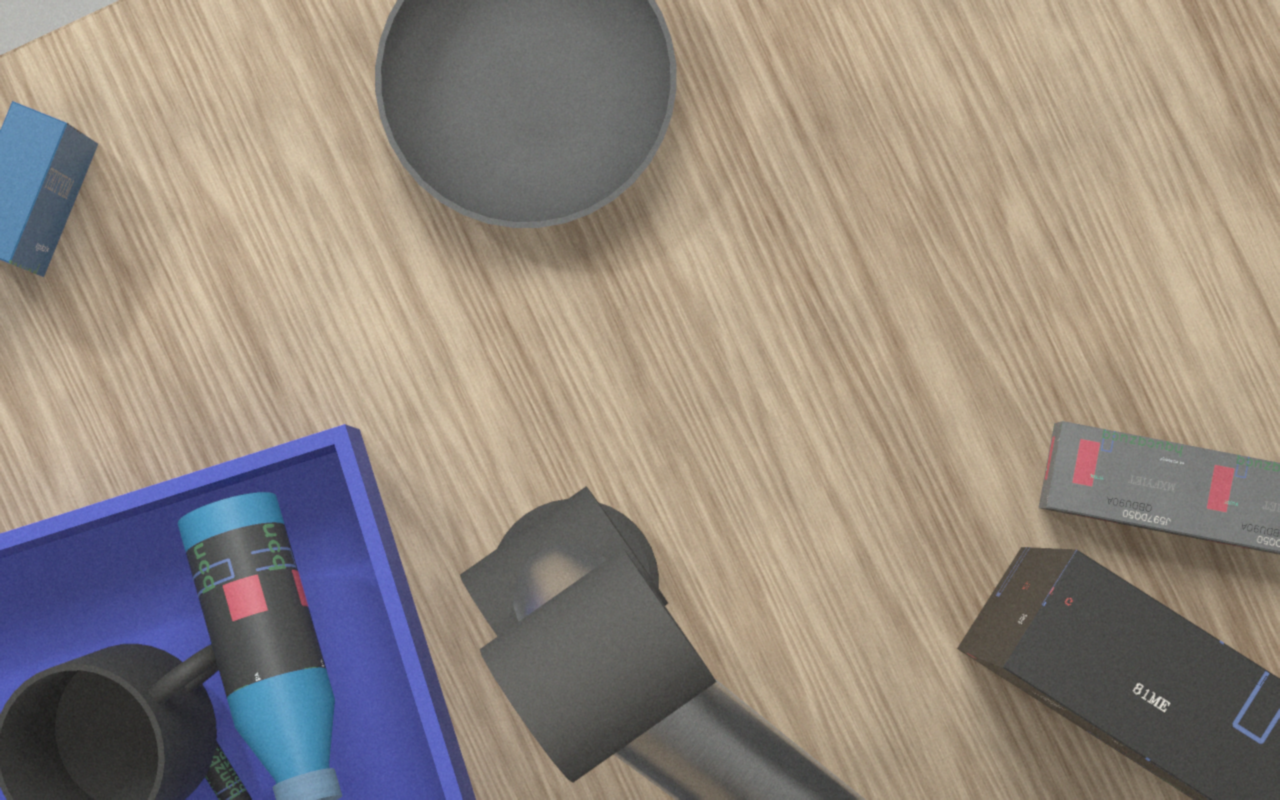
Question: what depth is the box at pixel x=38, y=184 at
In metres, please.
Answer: About 1.52 meters.

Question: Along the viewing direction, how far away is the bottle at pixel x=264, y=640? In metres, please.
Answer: About 1.48 meters.

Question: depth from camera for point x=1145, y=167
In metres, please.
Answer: About 1.60 meters.

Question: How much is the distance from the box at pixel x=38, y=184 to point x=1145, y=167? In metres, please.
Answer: About 0.54 meters.

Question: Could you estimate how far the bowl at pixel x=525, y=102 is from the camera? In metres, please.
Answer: About 1.60 meters.

